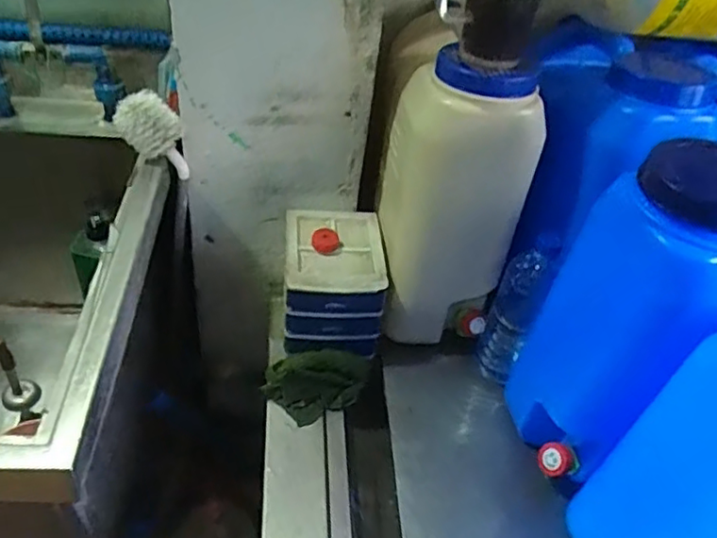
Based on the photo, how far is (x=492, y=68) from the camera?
0.69 m

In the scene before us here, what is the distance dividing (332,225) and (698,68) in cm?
52.3

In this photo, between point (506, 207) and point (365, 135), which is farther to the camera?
point (365, 135)

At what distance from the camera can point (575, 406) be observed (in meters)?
0.76

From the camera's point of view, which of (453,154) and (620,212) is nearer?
(620,212)

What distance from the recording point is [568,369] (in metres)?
0.74

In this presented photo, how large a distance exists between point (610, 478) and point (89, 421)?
527mm

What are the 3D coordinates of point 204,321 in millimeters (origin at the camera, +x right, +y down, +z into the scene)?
(-271, 92, 1089)

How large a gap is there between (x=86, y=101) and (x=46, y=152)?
0.18 m

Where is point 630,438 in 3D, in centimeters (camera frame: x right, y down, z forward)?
(27.4, 17.1, 64.6)

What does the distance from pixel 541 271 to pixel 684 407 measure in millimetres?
263

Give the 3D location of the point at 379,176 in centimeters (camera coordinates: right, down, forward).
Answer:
(2.9, -12.8, 87.7)

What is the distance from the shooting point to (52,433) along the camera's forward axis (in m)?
0.53

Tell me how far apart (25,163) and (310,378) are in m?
0.70

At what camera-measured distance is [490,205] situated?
2.514ft

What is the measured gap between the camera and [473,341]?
0.95m

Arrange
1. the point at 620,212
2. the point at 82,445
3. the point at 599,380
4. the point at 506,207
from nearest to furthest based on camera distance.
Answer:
the point at 82,445
the point at 620,212
the point at 599,380
the point at 506,207

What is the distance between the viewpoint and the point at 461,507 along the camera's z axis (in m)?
0.78

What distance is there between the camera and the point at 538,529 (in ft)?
2.48

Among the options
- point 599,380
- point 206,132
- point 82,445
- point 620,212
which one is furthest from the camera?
point 206,132

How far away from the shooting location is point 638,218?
614 millimetres

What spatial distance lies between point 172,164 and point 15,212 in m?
0.51

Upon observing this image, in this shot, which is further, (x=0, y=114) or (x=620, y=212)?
(x=0, y=114)
